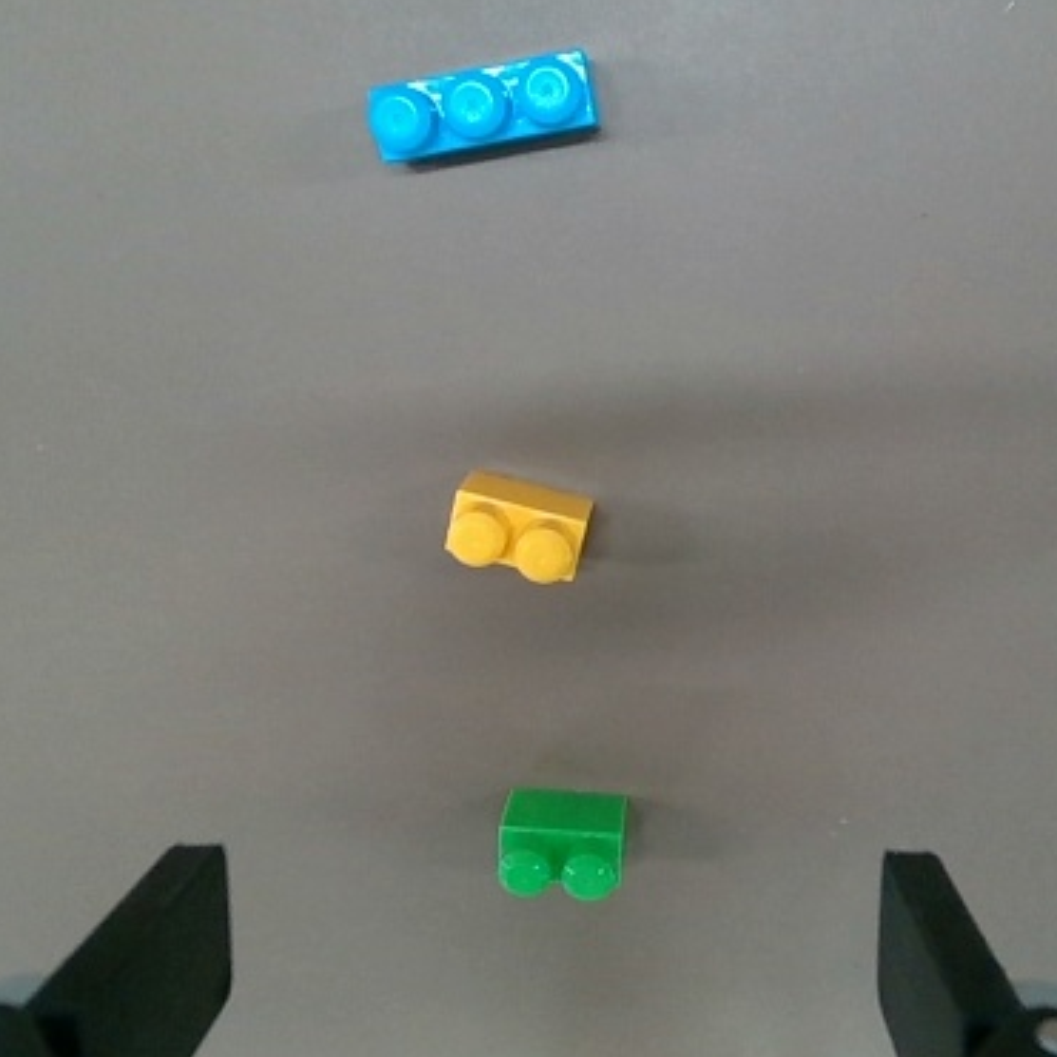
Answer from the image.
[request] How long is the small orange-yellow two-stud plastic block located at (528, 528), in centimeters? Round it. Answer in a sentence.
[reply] Measured along its longest side, the small orange-yellow two-stud plastic block located at (528, 528) is about 6 centimeters.
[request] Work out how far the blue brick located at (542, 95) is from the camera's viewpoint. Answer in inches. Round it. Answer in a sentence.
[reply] The depth of the blue brick located at (542, 95) is 18 inches.
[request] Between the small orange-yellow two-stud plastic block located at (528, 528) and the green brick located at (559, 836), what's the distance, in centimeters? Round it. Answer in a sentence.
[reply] The small orange-yellow two-stud plastic block located at (528, 528) and the green brick located at (559, 836) sit about 17 centimeters from each other.
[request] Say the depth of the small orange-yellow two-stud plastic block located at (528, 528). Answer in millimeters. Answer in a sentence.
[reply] The z-distance from the camera to the small orange-yellow two-stud plastic block located at (528, 528) is 508 millimeters.
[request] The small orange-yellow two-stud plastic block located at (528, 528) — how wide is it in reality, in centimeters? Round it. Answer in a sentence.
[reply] For the small orange-yellow two-stud plastic block located at (528, 528), the width is 4 centimeters.
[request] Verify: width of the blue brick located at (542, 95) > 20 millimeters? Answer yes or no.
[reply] yes
